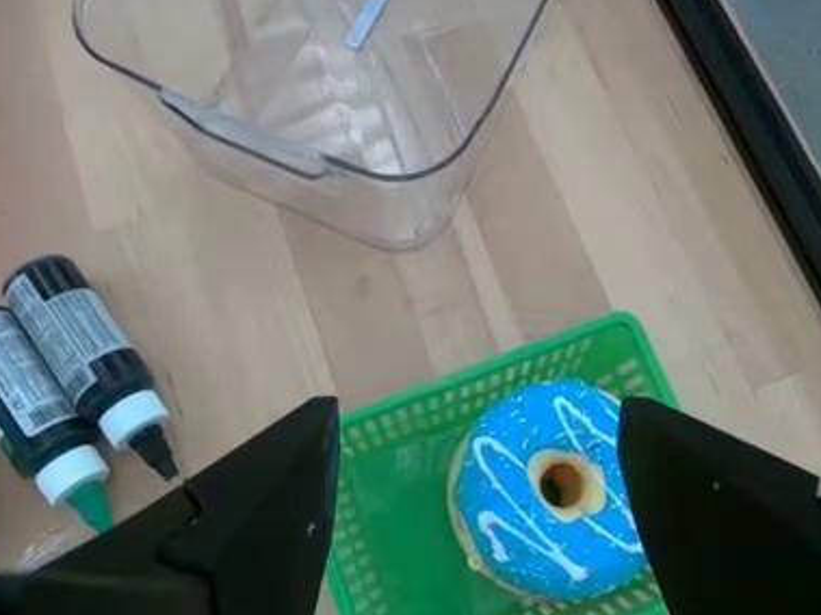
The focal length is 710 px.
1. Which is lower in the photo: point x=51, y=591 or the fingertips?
point x=51, y=591
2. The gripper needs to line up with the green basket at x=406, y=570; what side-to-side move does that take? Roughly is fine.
left: 0.02 m
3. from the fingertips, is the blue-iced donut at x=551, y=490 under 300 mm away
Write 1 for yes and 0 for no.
1
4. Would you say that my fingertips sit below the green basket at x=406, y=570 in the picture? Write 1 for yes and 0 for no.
0
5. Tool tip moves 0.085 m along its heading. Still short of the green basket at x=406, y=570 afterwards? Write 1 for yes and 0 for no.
1
